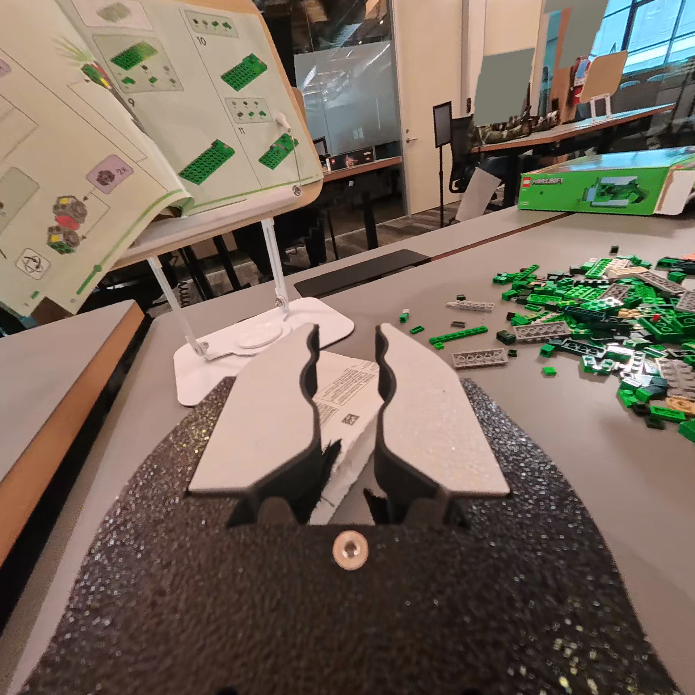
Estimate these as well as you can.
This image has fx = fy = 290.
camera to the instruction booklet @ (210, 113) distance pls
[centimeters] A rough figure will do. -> About 29 centimeters from the camera.
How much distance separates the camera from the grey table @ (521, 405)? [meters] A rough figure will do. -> Depth: 0.23 meters.
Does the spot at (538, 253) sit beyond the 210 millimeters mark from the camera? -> Yes.
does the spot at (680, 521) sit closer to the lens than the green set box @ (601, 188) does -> Yes.
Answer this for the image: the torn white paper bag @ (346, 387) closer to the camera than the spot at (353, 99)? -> Yes.
